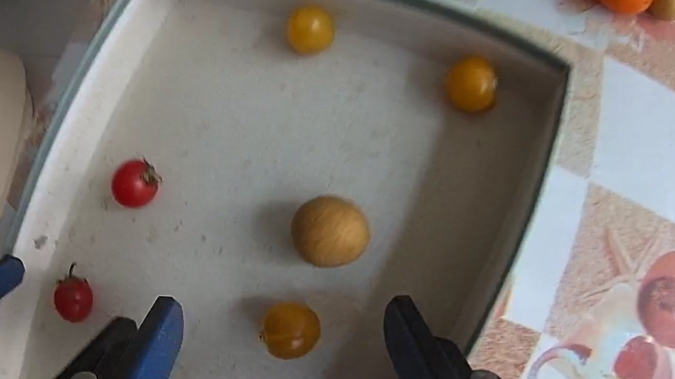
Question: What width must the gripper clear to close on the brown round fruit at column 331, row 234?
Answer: 2.6 cm

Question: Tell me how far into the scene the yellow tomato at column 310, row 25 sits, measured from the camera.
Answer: 14.8 cm

